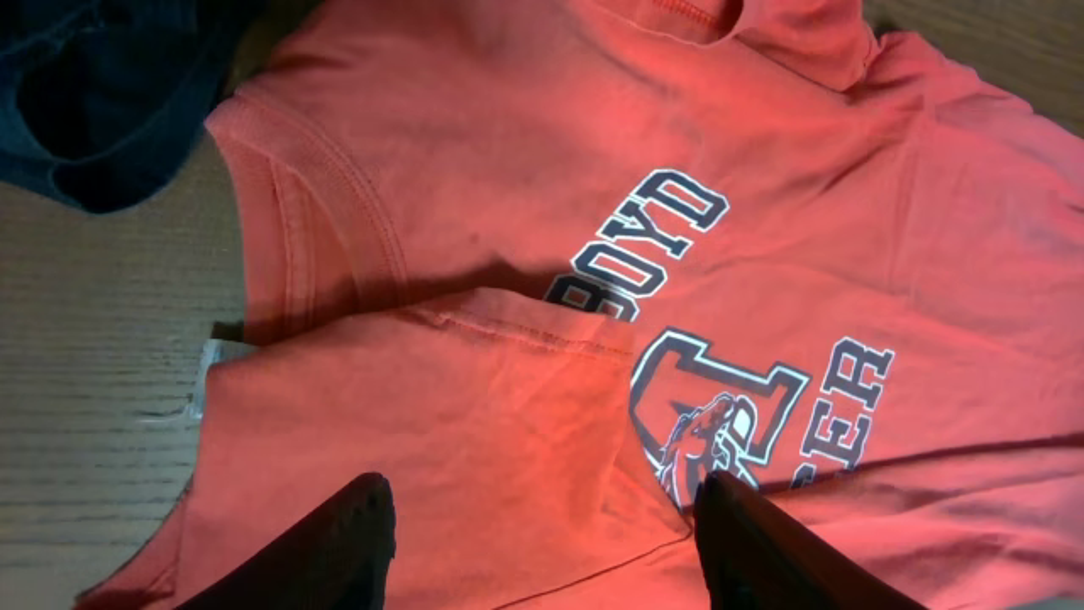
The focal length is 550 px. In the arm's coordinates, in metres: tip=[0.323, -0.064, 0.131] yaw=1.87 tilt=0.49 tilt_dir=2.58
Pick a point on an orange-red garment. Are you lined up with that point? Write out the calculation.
Orange-red garment: pixel (717, 170)
Going straight down, the gripper lands at: (422, 352)
Gap right in the picture ≈ 0.142 m
Gap up in the picture ≈ 0.074 m
Picture right, in the arm's axes = (cos(yaw), sin(yaw)) = (cos(1.87), sin(1.87)) = (-0.295, 0.956)
Picture up, in the arm's axes = (-sin(yaw), cos(yaw)) = (-0.956, -0.295)
Move = gap right × picture right + gap up × picture up = 0.142 × (-0.295, 0.956) + 0.074 × (-0.956, -0.295) = (-0.113, 0.114) m
Goal = tip + move = (0.323, -0.064) + (-0.113, 0.114) = (0.210, 0.050) m
Length of the move = √((-0.113)² + 0.114²) = 0.161 m
Lined up (within 0.02 m)? 0.161 ≥ 0.02, so no
